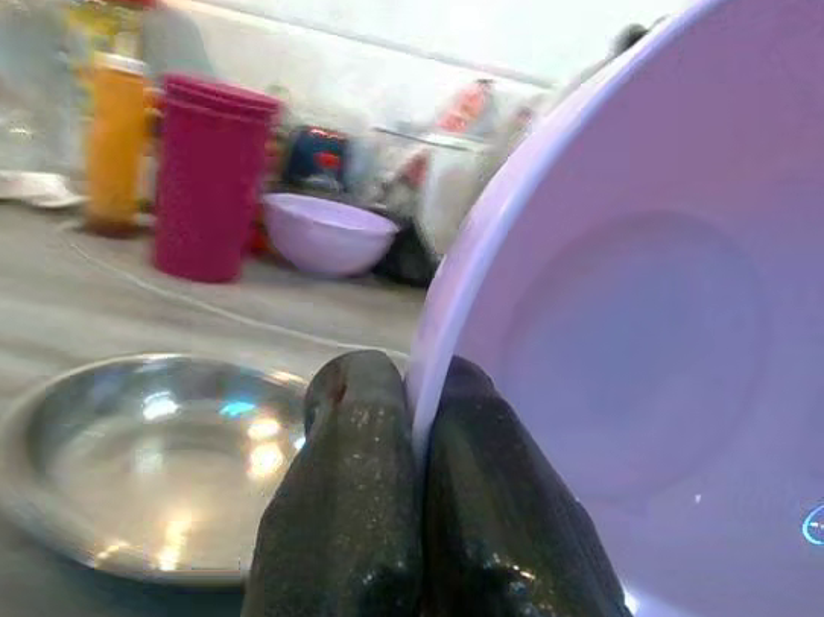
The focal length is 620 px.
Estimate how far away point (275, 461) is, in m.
0.300
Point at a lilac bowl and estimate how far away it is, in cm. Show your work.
Location: (348, 236)
Edges: (267, 226), (386, 250)
Size in pixels = sqrt((386 - 267)**2 + (250 - 226)**2) = 121 px
Physical size ~ 13.0 cm
Depth = focal length * physical size / size in pixels = 620 * 13.0 / 121 = 66.6 cm
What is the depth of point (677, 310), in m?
0.130
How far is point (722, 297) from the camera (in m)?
0.131
